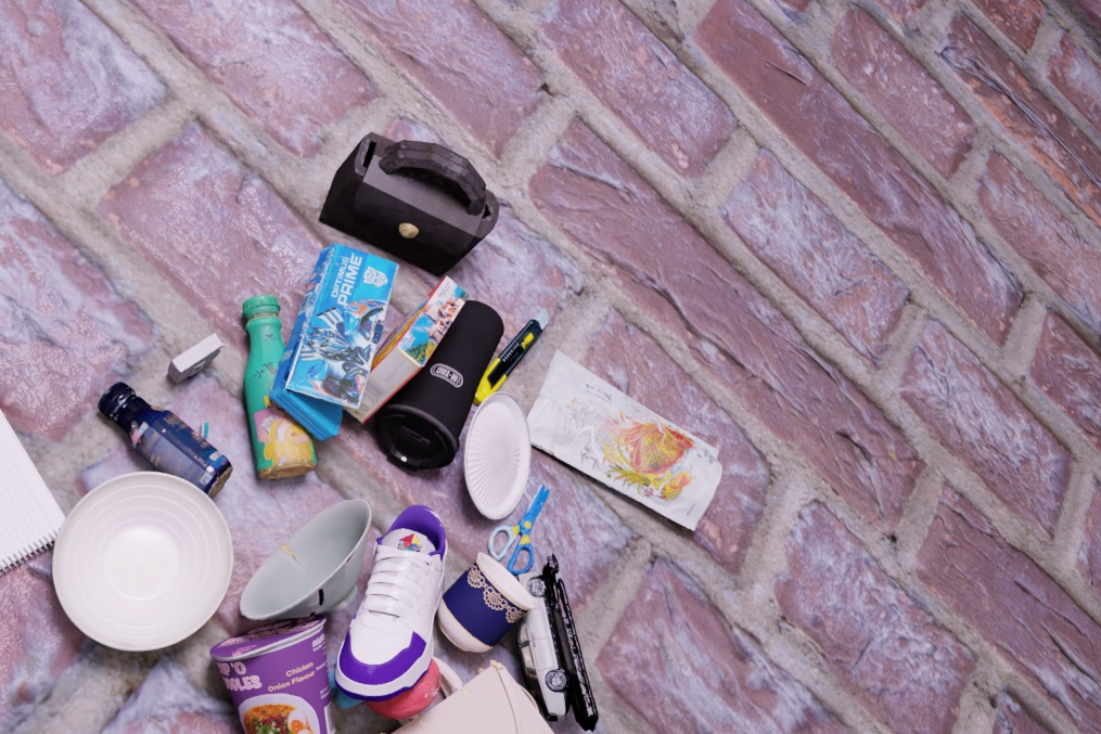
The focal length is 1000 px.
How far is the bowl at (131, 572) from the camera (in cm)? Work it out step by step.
Edge pixels: (51, 562), (234, 562)
Actual size across the view ≈ 18.7 cm
Size in pixels = 234 - 51 = 183 px
Distance from the camera = focal length * actual size / size in pixels = 1000 * 18.7 / 183 = 102.2 cm
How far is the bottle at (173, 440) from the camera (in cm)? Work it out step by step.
Edge pixels: (103, 393), (223, 486)
Actual size across the view ≈ 16.4 cm
Size in pixels = sqrt((223 - 103)^2 + (486 - 393)^2) = 152 px
Distance from the camera = focal length * actual size / size in pixels = 1000 * 16.4 / 152 = 107.9 cm
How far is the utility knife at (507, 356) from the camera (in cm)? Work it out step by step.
Edge pixels: (545, 311), (474, 402)
Actual size across the view ≈ 15.5 cm
Size in pixels = sqrt((545 - 474)^2 + (402 - 311)^2) = 115 px
Distance from the camera = focal length * actual size / size in pixels = 1000 * 15.5 / 115 = 134.8 cm
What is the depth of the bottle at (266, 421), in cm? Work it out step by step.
Edge pixels: (257, 295), (288, 478)
Actual size across the view ≈ 21.4 cm
Size in pixels = sqrt((288 - 257)^2 + (478 - 295)^2) = 186 px
Distance from the camera = focal length * actual size / size in pixels = 1000 * 21.4 / 186 = 115.1 cm
